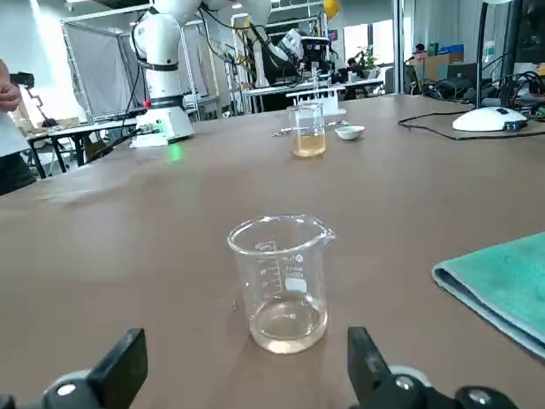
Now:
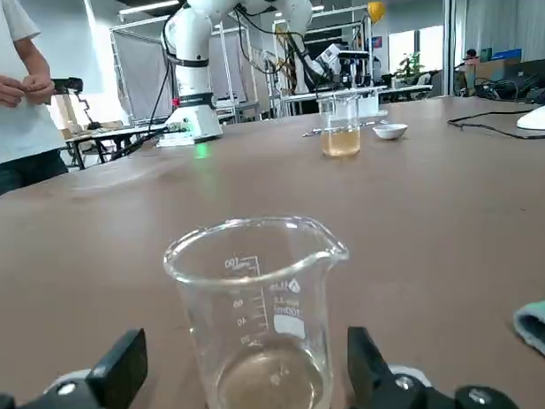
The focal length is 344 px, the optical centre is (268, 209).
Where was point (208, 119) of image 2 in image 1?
[180, 120]
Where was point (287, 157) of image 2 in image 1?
[262, 158]
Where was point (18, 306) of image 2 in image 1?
[74, 293]
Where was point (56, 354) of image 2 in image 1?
[126, 320]
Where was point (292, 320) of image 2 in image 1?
[298, 280]
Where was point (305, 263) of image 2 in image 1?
[310, 242]
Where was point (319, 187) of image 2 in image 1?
[295, 186]
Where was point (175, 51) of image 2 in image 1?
[145, 56]
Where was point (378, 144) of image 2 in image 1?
[340, 144]
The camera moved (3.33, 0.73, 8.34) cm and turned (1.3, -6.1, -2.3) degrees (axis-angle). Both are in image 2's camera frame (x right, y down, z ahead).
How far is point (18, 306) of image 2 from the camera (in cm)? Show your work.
Match in image 1: (74, 293)
Lens distortion: small
Corrected for the turn = (74, 293) rotated by (-1.3, 6.1, 2.3) degrees = (116, 290)
Shift in x = 116 - 18 = 98 px
Pixels from centre = 116 - 268 = -152 px
Depth = (focal length · move right - pixels from centre · move ahead) / shift = (344 · 3.33 - (-152) · 8.34) / 98 = (1145.52 - (-1267.68)) / 98 = 2413.2 / 98 = 24.6 cm
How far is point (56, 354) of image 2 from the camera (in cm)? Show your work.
Match in image 1: (126, 320)
Lens distortion: small
Corrected for the turn = (126, 320) rotated by (-1.3, 6.1, 2.3) degrees = (162, 319)
Shift in x = 162 - 56 = 106 px
Pixels from centre = 162 - 268 = -106 px
Depth = (focal length · move right - pixels from centre · move ahead) / shift = (344 · 3.33 - (-106) · 8.34) / 106 = (1145.52 - (-884.04)) / 106 = 2029.56 / 106 = 19.1 cm
